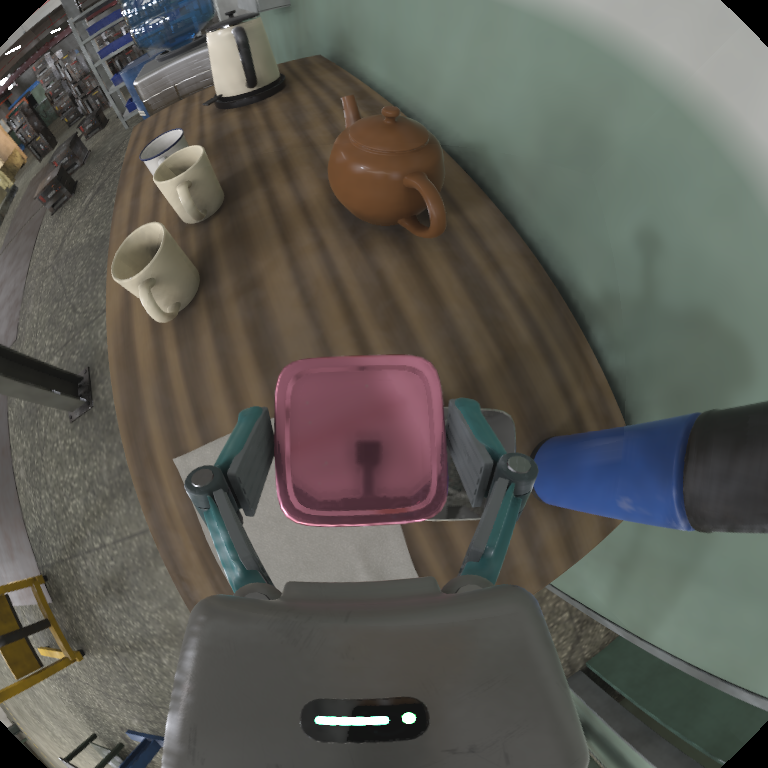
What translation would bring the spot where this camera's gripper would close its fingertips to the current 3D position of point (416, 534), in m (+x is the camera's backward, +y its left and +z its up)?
(-0.146, -0.043, -0.128)

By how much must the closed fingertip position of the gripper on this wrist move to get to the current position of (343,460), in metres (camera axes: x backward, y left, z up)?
(0.006, 0.007, -0.011)

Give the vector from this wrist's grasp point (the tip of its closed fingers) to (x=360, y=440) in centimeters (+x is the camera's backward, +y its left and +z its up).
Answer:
(0.4, -0.1, -0.3)

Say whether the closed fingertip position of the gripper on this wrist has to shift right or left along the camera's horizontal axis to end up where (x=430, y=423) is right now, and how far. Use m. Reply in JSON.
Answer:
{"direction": "right", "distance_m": 0.031}

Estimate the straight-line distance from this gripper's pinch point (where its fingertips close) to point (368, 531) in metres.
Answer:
0.19

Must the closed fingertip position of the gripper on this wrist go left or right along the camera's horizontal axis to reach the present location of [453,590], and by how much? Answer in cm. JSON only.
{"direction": "right", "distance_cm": 2.7}

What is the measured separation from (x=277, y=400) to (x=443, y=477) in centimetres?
8.1

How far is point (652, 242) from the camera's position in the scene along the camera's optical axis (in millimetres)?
203

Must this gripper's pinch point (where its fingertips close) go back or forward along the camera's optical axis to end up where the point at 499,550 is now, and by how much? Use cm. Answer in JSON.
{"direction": "back", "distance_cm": 6.0}

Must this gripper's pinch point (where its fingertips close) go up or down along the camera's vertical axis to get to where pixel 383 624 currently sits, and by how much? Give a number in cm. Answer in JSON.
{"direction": "down", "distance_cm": 1.9}

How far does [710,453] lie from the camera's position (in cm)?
9.0

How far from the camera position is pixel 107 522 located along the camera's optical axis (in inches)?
38.01

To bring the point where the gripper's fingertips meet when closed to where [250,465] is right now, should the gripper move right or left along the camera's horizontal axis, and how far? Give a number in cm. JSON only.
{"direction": "left", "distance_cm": 4.0}

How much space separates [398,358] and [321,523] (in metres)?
0.08

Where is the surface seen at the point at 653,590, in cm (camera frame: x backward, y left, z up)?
(-31.4, -49.4, -37.9)

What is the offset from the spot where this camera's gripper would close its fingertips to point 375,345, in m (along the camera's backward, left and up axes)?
(-0.187, -0.002, 0.062)

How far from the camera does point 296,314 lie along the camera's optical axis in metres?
0.33

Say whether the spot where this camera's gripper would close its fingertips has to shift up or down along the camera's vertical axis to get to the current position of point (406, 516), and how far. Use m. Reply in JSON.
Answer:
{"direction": "down", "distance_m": 0.035}

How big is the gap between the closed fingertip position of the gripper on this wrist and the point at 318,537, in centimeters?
19.9
